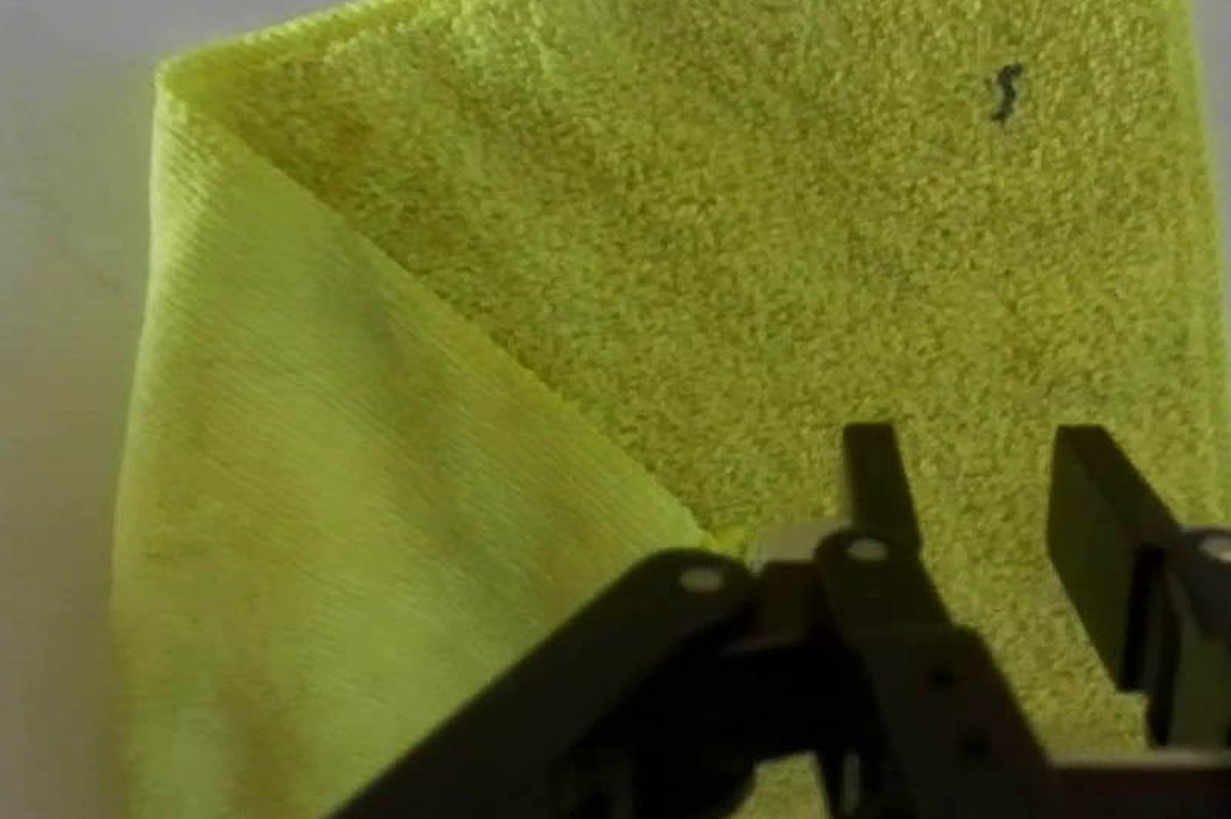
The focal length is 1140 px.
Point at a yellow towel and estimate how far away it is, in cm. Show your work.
Position in the image: (716, 183)
Endpoints: (133, 425), (1215, 244)
Apparent size = √((1215 − 133)² + (425 − 244)²) = 1097 px
Actual size ≈ 19.6 cm
Distance = focal length × actual size ÷ apparent size = 1140 × 19.6 ÷ 1097 = 20.4 cm
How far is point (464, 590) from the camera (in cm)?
22.4
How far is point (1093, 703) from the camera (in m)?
0.229
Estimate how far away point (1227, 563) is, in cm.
12.5
